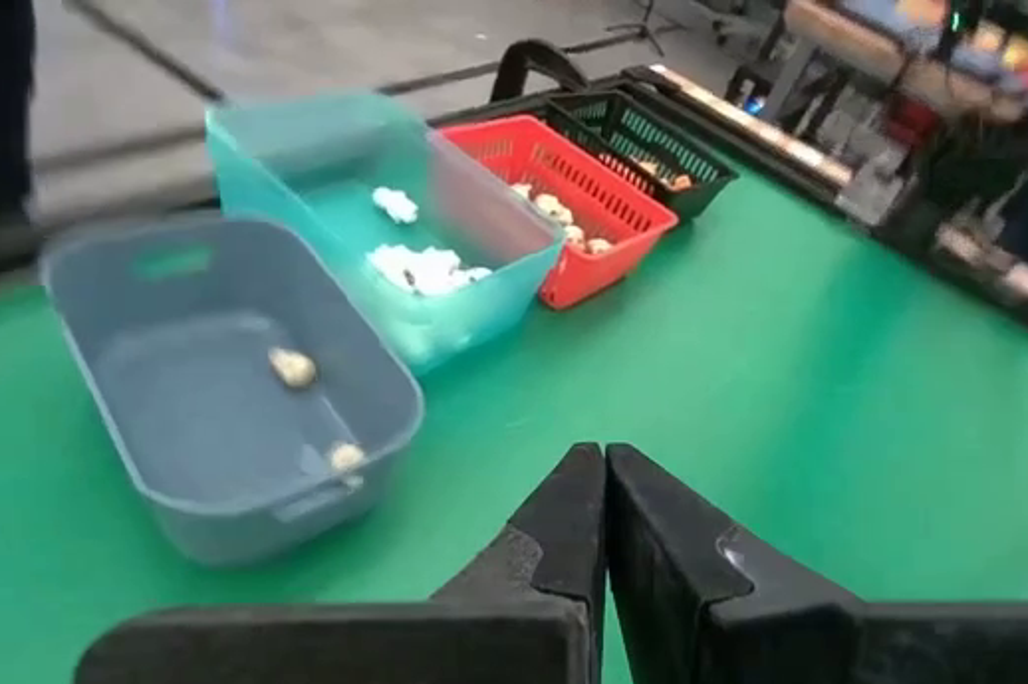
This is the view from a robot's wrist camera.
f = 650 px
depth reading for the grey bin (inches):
12.0
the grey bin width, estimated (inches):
4.5
